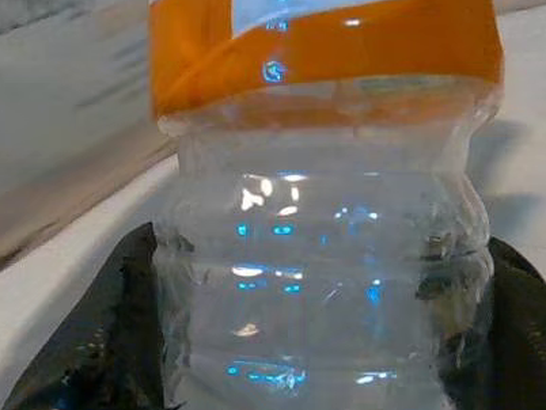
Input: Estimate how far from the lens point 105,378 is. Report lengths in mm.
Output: It's roughly 66 mm from the lens.
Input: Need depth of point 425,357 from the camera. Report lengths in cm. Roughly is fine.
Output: It's 7 cm away.
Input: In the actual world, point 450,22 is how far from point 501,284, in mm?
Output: Best guess: 36 mm.
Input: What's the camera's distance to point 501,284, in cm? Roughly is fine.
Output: Around 8 cm.
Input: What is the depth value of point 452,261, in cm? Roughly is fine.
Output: 7 cm or so.
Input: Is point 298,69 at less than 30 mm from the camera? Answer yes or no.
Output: No
